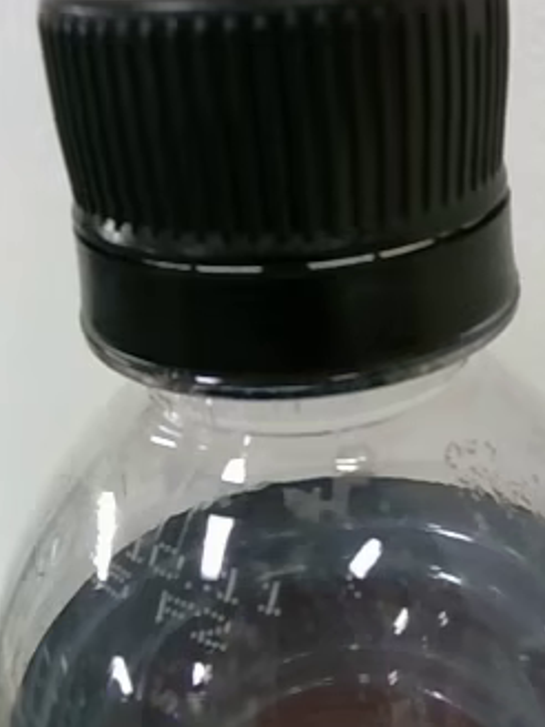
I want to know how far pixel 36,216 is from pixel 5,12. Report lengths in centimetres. 5.4 centimetres
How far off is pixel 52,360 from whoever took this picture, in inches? Approximately 11.5 inches.
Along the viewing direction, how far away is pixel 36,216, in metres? The camera is 0.272 metres from pixel 36,216.
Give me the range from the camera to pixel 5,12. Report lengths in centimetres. The camera is 24.8 centimetres from pixel 5,12.
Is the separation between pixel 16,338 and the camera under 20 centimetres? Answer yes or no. No.
